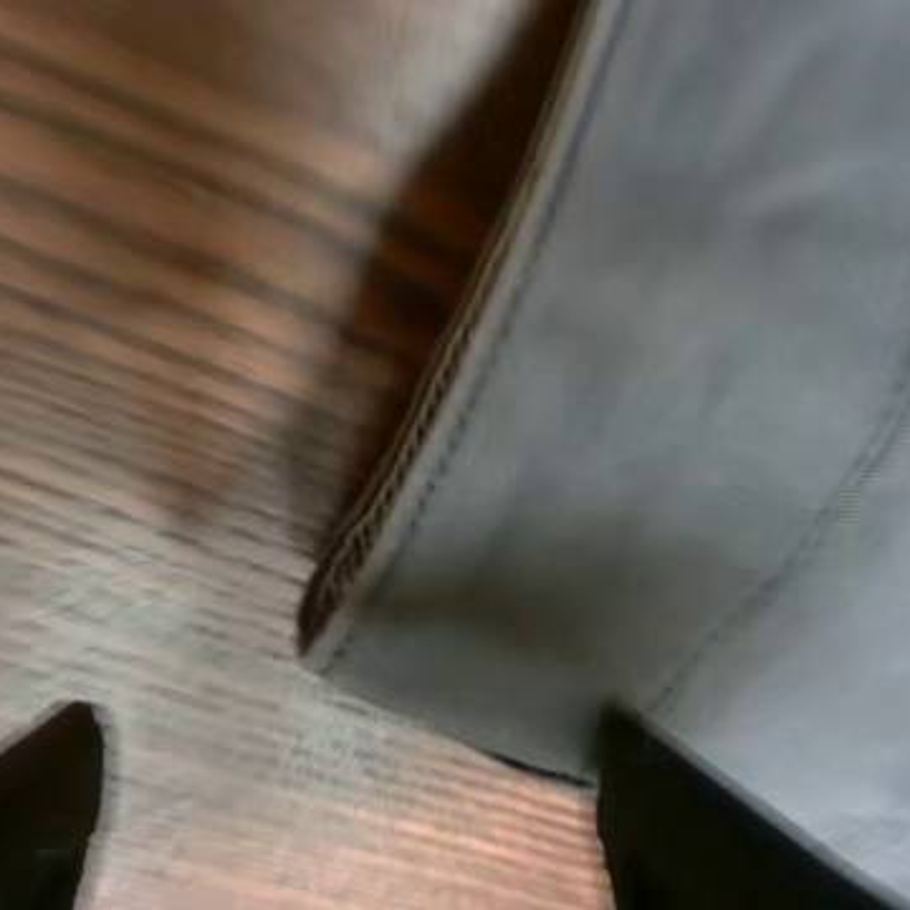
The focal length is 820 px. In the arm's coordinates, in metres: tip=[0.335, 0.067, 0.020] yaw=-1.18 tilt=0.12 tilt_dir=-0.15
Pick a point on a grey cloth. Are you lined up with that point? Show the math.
Grey cloth: pixel (762, 514)
Where the gripper would land: (339, 627)
Error right in the image ≈ 0.066 m
Error up in the image ≈ 0.014 m
Image right, in the arm's axes = (cos(yaw), sin(yaw)) = (cos(-1.18), sin(-1.18)) = (0.381, -0.925)
Image up, in the arm's axes = (-sin(yaw), cos(yaw)) = (0.925, 0.381)
Move = error right * image right + error up * image up = 0.066 * (0.381, -0.925) + 0.014 * (0.925, 0.381) = (0.038, -0.056) m
New position = tip + move = (0.335, 0.067) + (0.038, -0.056) = (0.373, 0.011) m
Length of the move = sqrt(0.038^2 + (-0.056)^2) = 0.068 m
Lined up (within 0.02 m)? 0.068 >= 0.02, so no
